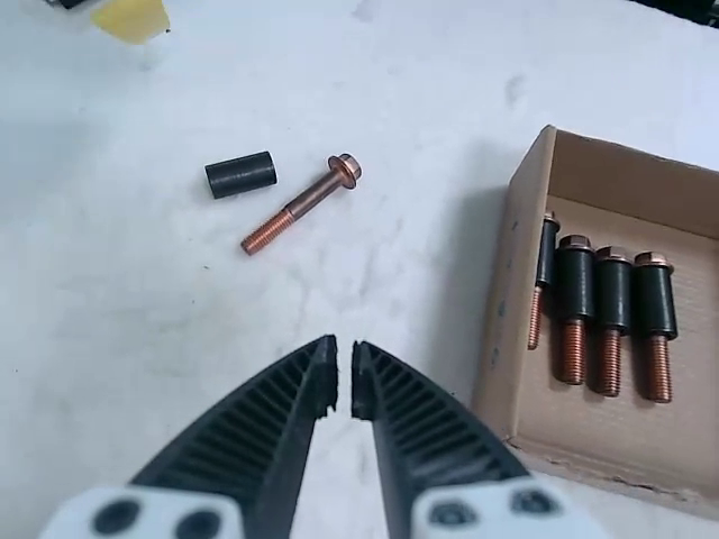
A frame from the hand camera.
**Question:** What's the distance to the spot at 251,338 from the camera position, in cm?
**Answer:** approximately 24.0 centimeters

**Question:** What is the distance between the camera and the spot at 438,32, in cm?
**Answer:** approximately 33.1 centimeters

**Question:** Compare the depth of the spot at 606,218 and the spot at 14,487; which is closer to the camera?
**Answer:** the spot at 14,487

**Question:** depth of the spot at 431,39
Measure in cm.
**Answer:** approximately 32.7 centimeters

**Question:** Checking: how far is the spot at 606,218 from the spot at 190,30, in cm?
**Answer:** approximately 27.1 centimeters

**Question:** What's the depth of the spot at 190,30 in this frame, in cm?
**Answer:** approximately 31.3 centimeters

